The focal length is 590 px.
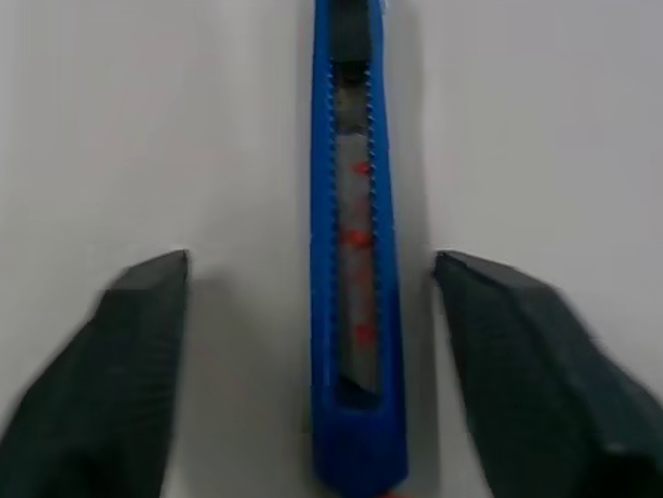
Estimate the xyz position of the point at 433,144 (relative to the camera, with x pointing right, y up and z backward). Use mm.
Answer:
(20, 21, -116)

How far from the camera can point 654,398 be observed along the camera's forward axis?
0.067m

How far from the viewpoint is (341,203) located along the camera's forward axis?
10.3cm

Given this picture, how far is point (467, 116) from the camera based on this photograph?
0.118 meters

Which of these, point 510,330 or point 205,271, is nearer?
point 510,330

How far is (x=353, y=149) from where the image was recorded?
107 millimetres

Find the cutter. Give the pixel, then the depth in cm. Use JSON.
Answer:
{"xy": [353, 237], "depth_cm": 10.1}

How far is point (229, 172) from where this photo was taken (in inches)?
4.42

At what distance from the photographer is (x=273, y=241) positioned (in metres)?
0.109

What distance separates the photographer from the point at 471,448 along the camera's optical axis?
99 mm

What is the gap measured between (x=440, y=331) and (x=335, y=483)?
1.27 inches

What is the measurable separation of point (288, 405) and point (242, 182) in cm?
4.2

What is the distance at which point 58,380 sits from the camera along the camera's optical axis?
0.220ft

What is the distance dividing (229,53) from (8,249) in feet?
0.194

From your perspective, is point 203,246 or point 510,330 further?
point 203,246

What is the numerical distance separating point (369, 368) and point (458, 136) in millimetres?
51

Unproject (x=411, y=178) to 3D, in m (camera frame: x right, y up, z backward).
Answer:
(0.015, 0.014, -0.114)
